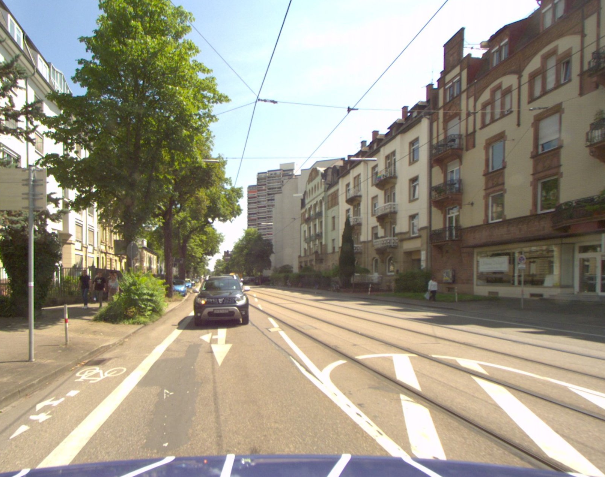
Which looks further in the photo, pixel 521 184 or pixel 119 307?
pixel 521 184

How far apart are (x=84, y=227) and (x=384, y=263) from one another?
1254 inches

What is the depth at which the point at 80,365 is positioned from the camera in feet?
18.7

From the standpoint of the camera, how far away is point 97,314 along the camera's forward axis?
42.1 ft

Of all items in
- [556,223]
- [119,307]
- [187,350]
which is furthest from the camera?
[556,223]

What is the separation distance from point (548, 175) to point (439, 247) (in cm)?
913

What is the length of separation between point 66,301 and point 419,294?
945 inches

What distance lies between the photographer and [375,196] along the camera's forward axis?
43073 mm

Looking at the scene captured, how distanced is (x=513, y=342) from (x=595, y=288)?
14945 mm

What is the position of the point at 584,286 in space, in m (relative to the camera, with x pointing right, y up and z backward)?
(17.13, -3.32, -25.53)

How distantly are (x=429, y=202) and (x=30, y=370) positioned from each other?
3261 centimetres

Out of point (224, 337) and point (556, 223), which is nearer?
point (224, 337)

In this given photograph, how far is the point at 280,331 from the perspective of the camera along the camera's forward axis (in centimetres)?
990

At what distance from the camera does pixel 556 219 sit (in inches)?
894

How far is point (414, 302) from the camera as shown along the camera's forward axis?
908 inches

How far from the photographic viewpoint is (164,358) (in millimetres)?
6599

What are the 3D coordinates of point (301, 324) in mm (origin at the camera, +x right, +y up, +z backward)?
(-111, -2858, -11279)

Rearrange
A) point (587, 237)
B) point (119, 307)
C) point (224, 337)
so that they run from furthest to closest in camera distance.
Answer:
point (587, 237)
point (119, 307)
point (224, 337)

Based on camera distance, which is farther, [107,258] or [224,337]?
[107,258]

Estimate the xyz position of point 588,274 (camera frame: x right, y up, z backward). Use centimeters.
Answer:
(1734, -257, -2565)

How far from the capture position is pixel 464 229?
2934cm

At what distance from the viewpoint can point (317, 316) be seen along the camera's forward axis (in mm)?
13759

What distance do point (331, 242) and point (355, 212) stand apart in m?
8.97
